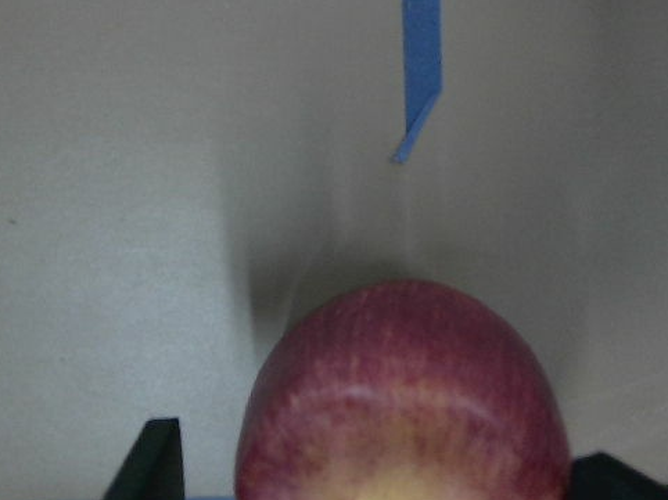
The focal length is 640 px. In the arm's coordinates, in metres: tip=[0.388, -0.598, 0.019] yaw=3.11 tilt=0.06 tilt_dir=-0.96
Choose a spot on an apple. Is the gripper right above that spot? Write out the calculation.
Apple: at (401, 412)
Going straight down, the gripper lands at: (373, 428)
Gap right in the picture ≈ 0.004 m
Gap up in the picture ≈ 0.016 m
Picture right, in the arm's axes = (cos(yaw), sin(yaw)) = (cos(3.11), sin(3.11)) = (-1.000, 0.032)
Picture up, in the arm's axes = (-sin(yaw), cos(yaw)) = (-0.032, -1.000)
Move = gap right × picture right + gap up × picture up = 0.004 × (-1.000, 0.032) + 0.016 × (-0.032, -1.000) = (-0.005, -0.016) m
Goal = tip + move = (0.388, -0.598) + (-0.005, -0.016) = (0.383, -0.614) m
Length of the move = √((-0.005)² + (-0.016)²) = 0.017 m
Lined up (within 0.02 m)? 0.017 < 0.02, so yes
